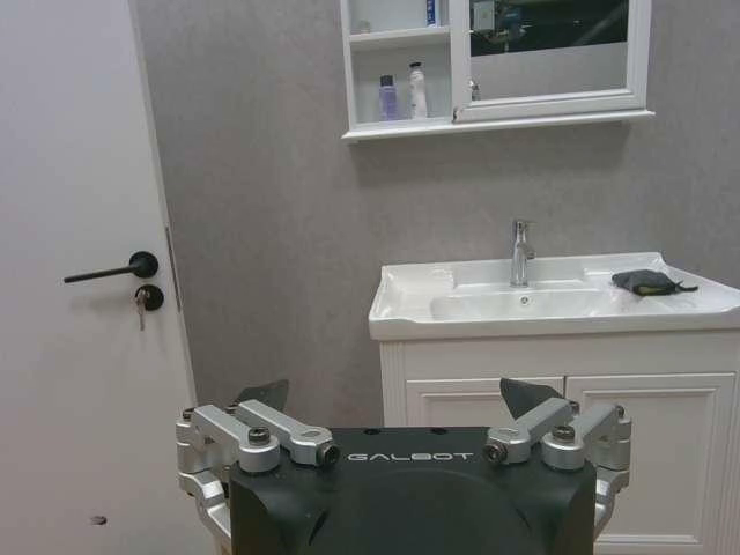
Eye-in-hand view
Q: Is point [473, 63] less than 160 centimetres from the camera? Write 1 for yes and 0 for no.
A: 1
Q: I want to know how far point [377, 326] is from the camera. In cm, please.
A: 94.8 centimetres.
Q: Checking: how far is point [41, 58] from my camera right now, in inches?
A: 30.7 inches.
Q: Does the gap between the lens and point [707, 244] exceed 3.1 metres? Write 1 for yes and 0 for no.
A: 0
